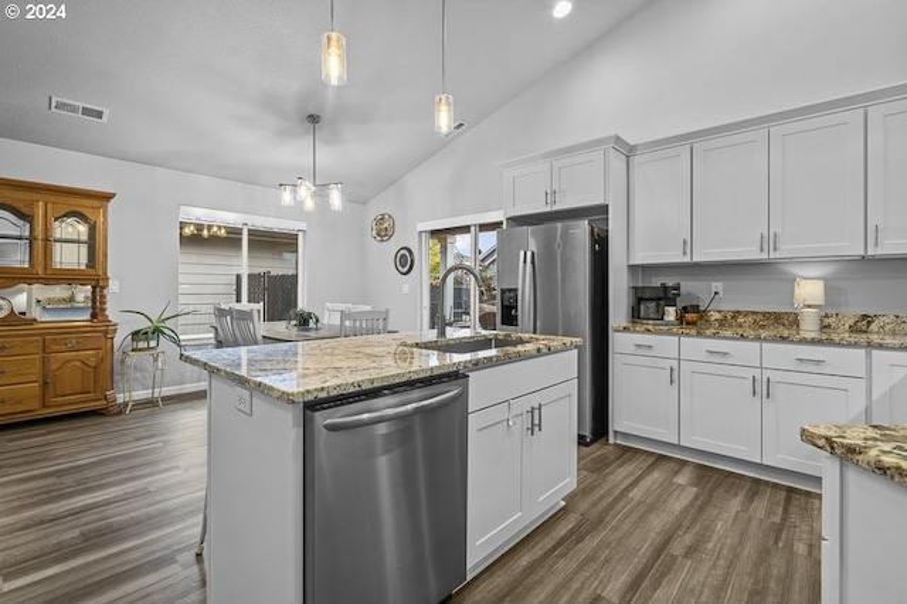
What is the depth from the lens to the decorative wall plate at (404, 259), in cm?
599.6
